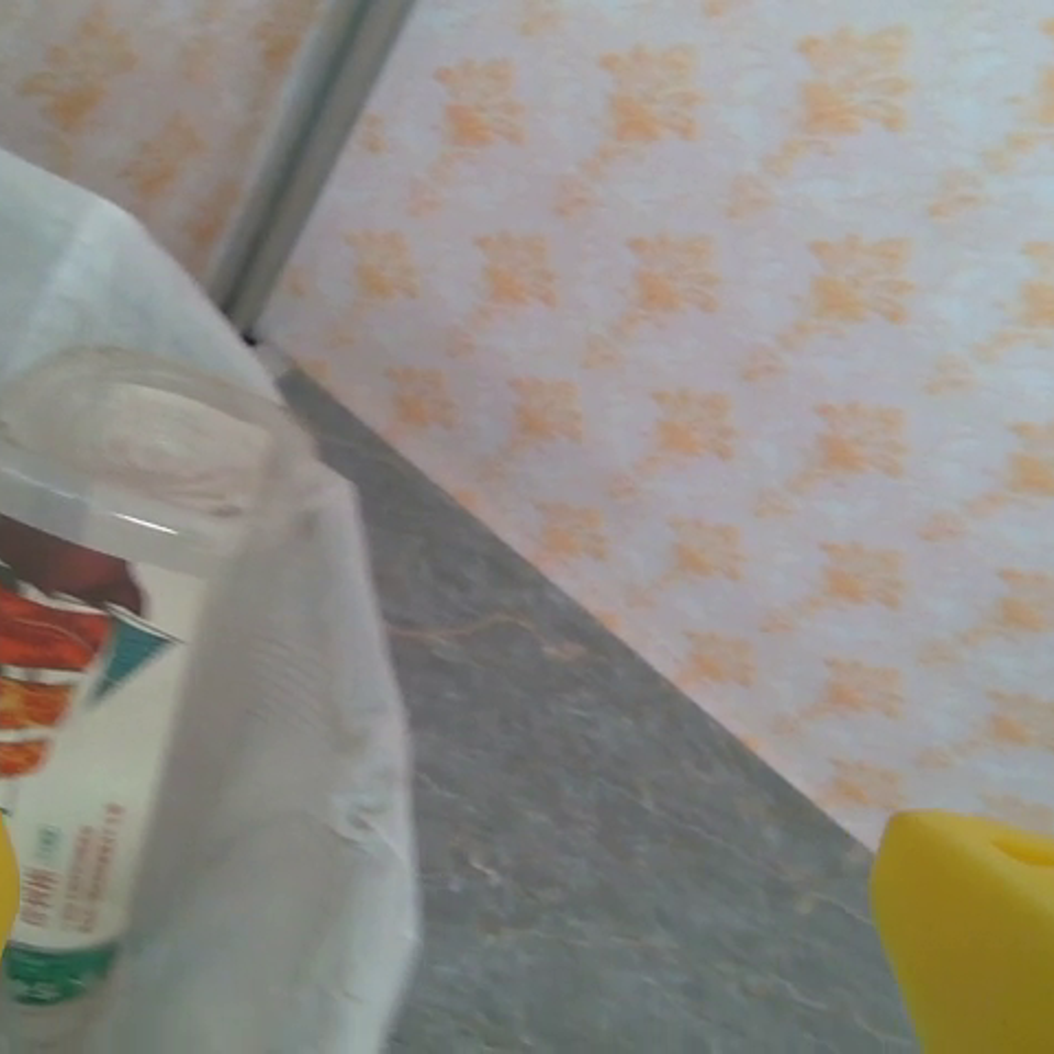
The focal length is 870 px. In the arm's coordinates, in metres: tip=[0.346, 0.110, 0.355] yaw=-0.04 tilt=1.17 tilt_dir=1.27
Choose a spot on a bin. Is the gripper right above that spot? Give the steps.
Bin: pixel (315, 725)
Going straight down, the gripper lands: below the image
Error right in the image ~ 0.013 m
Error up in the image ~ 0.046 m
Image right, in the arm's axes = (cos(yaw), sin(yaw)) = (cos(-0.04), sin(-0.04)) = (0.999, -0.040)
Image up, in the arm's axes = (-sin(yaw), cos(yaw)) = (0.040, 0.999)
Move = error right * image right + error up * image up = 0.013 * (0.999, -0.040) + 0.046 * (0.040, 0.999) = (0.015, 0.045) m
Target = tip + move = (0.346, 0.110) + (0.015, 0.045) = (0.361, 0.155) m
Distance to move = sqrt(0.015**2 + 0.045**2) = 0.047 m
Lined up (within 0.02 m)? 0.047 >= 0.02, so no
